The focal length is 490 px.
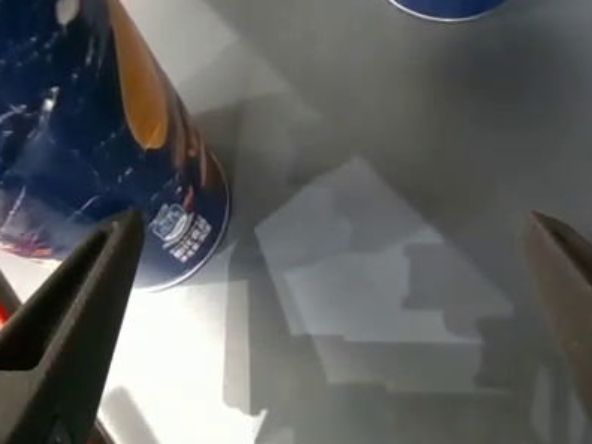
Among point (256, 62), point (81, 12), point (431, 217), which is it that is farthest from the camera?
point (256, 62)

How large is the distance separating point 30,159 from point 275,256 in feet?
0.375

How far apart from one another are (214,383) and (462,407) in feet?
0.300

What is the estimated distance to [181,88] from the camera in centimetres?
22.8

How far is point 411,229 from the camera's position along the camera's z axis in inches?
7.80

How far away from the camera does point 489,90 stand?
0.720 feet

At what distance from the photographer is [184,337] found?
0.614 feet

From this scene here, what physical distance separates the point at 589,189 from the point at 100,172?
0.188 m

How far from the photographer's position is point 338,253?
0.196 m

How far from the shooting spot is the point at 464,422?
172 mm

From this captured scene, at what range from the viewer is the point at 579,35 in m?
0.226

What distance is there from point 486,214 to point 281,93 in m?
0.104

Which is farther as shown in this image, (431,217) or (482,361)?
(431,217)

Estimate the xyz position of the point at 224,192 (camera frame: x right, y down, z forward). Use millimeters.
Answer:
(-28, -12, 195)

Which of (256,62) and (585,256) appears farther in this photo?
(256,62)

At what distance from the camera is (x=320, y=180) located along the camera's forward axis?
208mm

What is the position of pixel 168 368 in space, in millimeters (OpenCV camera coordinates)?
(-49, 56, 184)

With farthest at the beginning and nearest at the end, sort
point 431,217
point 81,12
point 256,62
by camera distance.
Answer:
1. point 256,62
2. point 431,217
3. point 81,12

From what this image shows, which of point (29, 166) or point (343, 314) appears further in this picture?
point (343, 314)

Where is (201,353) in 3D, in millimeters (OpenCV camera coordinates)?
(-36, 50, 185)

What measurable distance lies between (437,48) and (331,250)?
111mm

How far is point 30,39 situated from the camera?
78 millimetres

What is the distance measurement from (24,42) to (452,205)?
0.165 meters
